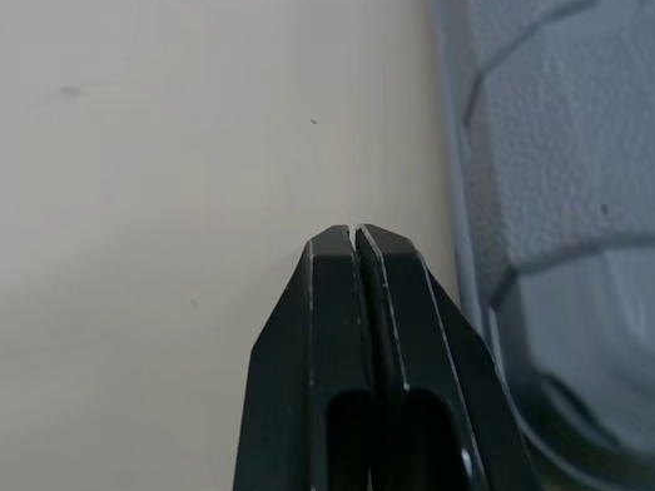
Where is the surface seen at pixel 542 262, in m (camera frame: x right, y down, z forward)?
(0.030, 0.002, 0.067)

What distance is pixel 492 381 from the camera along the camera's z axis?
0.198ft

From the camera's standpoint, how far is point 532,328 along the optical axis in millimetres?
65

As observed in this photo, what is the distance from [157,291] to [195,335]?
0.048 feet

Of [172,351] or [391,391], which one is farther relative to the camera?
[172,351]

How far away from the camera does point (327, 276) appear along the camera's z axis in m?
0.07

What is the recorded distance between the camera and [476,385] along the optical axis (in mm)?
59

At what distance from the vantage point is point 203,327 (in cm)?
10.2

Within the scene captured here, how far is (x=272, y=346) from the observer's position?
0.06 m

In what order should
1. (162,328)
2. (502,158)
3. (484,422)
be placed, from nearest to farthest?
(484,422) < (502,158) < (162,328)

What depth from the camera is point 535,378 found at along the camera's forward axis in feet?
0.21

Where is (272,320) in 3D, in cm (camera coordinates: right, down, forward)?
(-0.8, 1.0, 6.8)

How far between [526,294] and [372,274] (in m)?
0.02

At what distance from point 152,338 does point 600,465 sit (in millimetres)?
84

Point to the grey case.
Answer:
[604, 152]

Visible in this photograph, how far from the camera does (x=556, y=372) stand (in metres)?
0.06

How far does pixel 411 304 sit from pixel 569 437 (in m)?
0.03

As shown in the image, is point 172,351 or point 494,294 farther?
point 172,351
